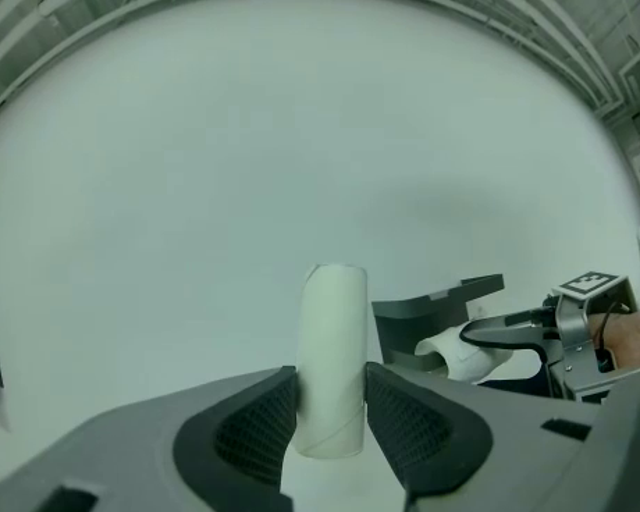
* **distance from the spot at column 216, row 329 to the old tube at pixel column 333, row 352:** 21.9 centimeters.
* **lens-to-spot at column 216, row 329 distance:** 25.7 centimeters.
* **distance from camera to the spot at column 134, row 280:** 25.4 centimeters.
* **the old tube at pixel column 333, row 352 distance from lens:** 10.1 centimeters.
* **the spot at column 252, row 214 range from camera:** 29.9 centimeters.
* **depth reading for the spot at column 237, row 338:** 25.8 centimeters.
